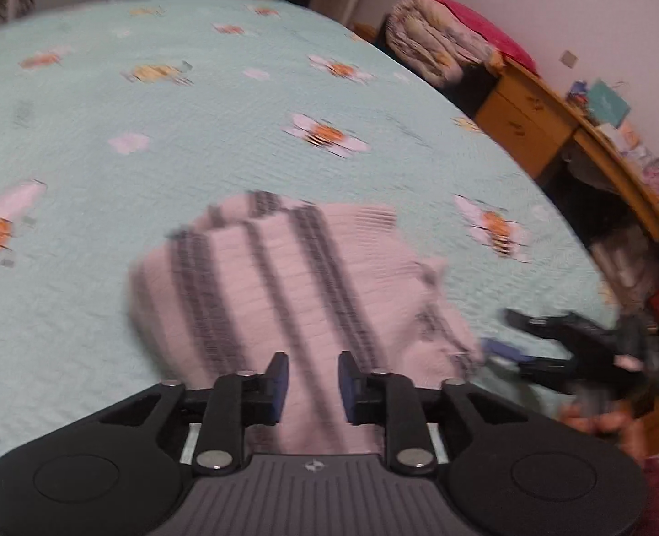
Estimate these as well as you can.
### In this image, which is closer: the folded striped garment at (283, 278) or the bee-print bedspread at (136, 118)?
the folded striped garment

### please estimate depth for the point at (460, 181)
0.612m

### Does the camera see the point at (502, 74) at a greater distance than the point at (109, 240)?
yes

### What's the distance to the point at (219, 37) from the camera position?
0.725m

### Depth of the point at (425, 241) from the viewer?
0.459m

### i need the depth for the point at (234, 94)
0.546m

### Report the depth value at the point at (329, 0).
2.334m

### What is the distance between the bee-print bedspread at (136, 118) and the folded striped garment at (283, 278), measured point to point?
0.402m

